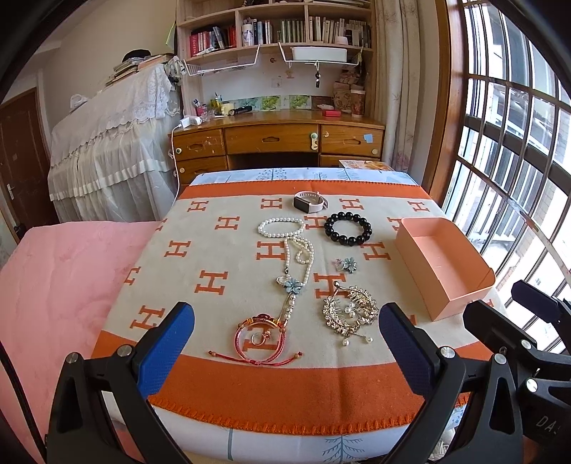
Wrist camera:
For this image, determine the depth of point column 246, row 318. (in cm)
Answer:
About 26.5 cm.
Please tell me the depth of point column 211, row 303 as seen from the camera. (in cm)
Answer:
About 28.2 cm.
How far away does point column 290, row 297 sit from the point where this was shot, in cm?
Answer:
About 28.6 cm.
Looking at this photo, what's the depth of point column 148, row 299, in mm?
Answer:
About 285 mm.
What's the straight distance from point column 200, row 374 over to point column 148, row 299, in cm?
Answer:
About 15.3 cm.
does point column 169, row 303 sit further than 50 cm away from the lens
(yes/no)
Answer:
No.
